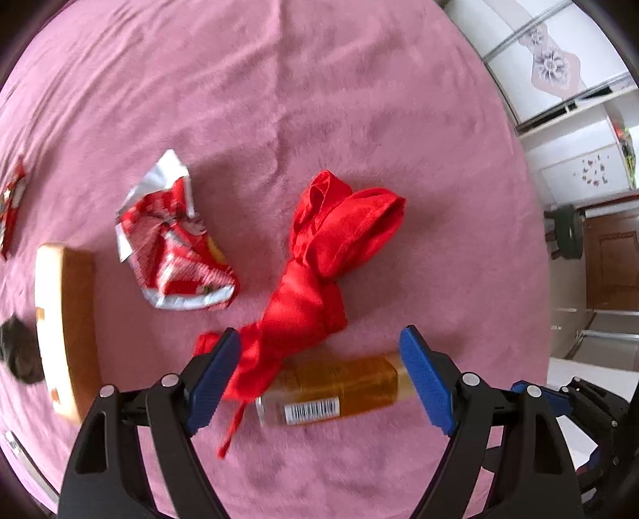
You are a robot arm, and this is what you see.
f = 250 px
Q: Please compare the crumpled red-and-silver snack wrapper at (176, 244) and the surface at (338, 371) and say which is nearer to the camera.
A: crumpled red-and-silver snack wrapper at (176, 244)
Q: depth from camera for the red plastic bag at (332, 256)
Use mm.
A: 121
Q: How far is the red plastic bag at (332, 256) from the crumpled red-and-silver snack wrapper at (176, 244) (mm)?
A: 83
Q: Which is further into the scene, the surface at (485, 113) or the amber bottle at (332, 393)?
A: surface at (485, 113)
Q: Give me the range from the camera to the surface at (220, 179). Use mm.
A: 139
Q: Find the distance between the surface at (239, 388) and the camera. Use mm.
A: 113
